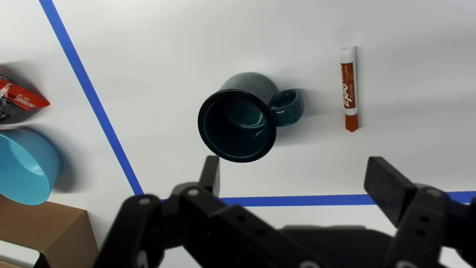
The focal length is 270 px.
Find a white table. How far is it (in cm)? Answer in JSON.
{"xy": [156, 66], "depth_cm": 43.1}
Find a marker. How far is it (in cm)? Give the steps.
Position in the image: (349, 86)
Edges: (347, 46), (351, 132)
Apparent size = sqrt((351 - 347)**2 + (132 - 46)**2) = 86 px
Physical size ~ 12.2 cm
Depth = focal length * physical size / apparent size = 270 * 12.2 / 86 = 38.3 cm
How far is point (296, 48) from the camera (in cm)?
37.1
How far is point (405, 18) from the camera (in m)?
0.33
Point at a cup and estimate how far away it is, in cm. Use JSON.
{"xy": [249, 83], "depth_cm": 35.0}
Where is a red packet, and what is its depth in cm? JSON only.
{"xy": [22, 98], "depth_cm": 49.4}
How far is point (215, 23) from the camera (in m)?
0.38
